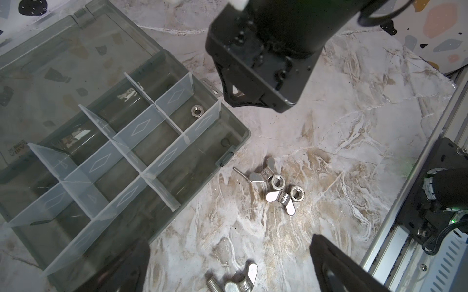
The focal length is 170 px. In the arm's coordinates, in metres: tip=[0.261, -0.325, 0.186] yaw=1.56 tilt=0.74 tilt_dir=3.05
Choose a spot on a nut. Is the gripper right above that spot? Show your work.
Nut: at (197, 110)
Going straight down, the gripper lands at: (221, 218)
Gap right in the picture ≈ -0.046 m
Gap up in the picture ≈ 0.176 m
Picture right, in the arm's axes = (cos(yaw), sin(yaw)) = (cos(1.56), sin(1.56)) = (0.011, 1.000)
Picture up, in the arm's axes = (-sin(yaw), cos(yaw)) = (-1.000, 0.011)
Move = gap right × picture right + gap up × picture up = -0.046 × (0.011, 1.000) + 0.176 × (-1.000, 0.011) = (-0.177, -0.044) m
Target = tip + move = (0.261, -0.325) + (-0.177, -0.044) = (0.084, -0.369) m
Distance to move = √((-0.177)² + (-0.044)²) = 0.182 m
Lined up (within 0.02 m)? 0.182 ≥ 0.02, so no
